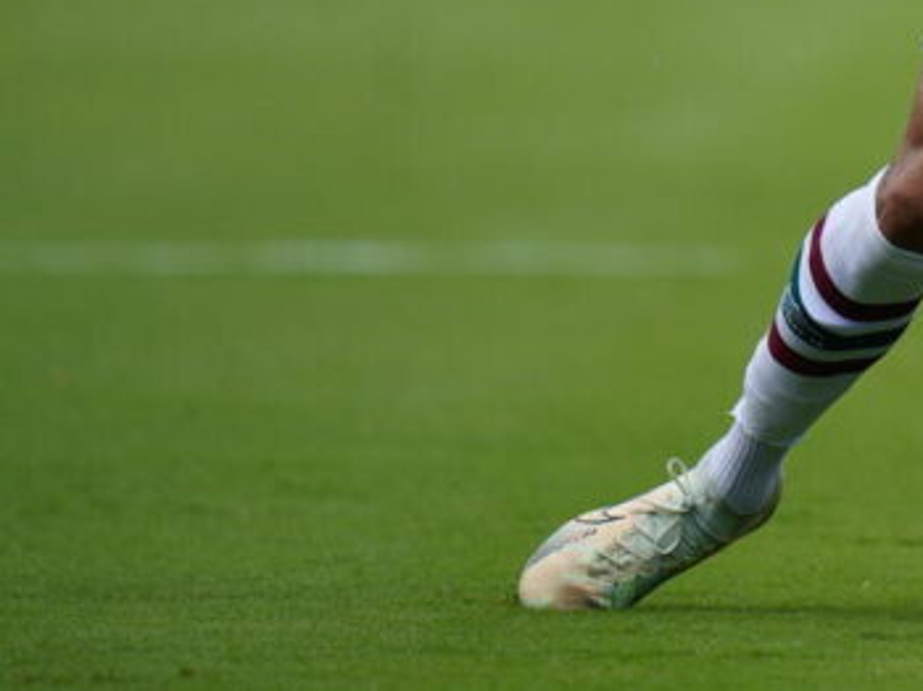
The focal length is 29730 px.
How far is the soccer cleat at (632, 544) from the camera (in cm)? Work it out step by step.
Edges: (539, 610), (776, 482)
Actual size ≈ 27.5 cm
Size in the image = sqrt((776 - 539)^2 + (610 - 482)^2) = 269 px
Depth = focal length * actual size / size in the image = 29730 * 27.5 / 269 = 3039.3 cm
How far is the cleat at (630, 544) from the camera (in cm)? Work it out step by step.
Edges: (537, 611), (776, 486)
Actual size ≈ 27.5 cm
Size in the image = sqrt((776 - 537)^2 + (611 - 486)^2) = 270 px
Depth = focal length * actual size / size in the image = 29730 * 27.5 / 270 = 3028.1 cm
